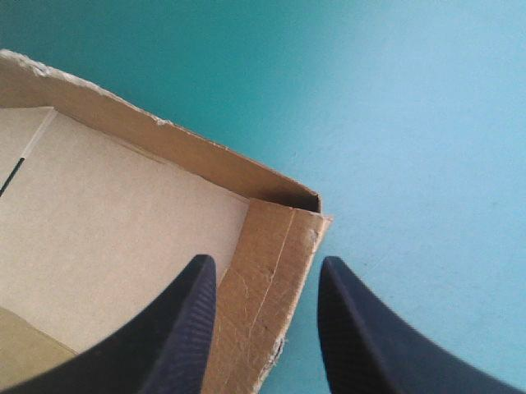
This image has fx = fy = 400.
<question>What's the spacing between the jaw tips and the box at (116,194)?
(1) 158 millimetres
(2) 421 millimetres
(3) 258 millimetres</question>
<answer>(3) 258 millimetres</answer>
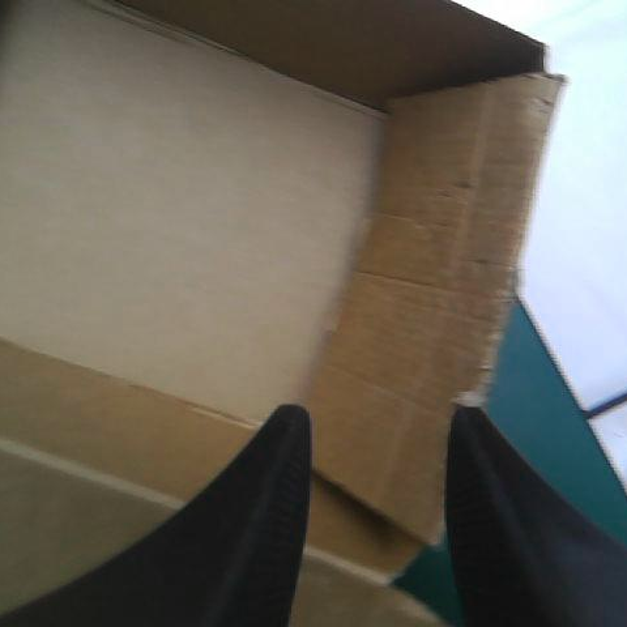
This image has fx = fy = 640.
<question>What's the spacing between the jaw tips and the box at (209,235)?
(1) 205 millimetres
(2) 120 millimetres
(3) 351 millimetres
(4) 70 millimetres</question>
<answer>(1) 205 millimetres</answer>
